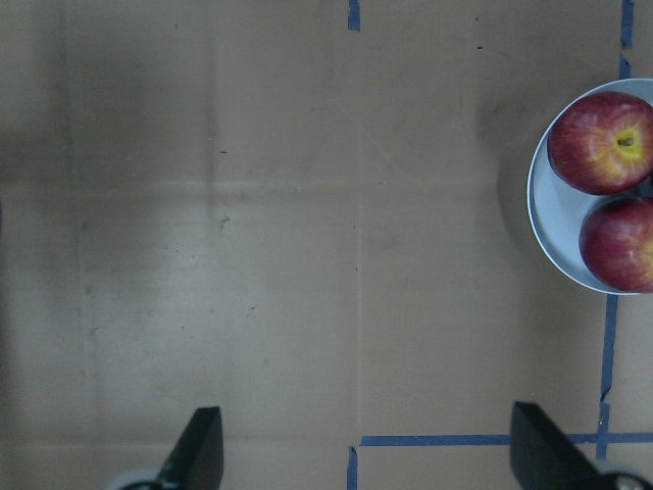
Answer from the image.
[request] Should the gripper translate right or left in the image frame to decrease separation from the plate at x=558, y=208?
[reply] right
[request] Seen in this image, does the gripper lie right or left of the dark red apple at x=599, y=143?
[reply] left
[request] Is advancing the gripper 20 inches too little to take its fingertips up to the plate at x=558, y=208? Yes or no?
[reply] no
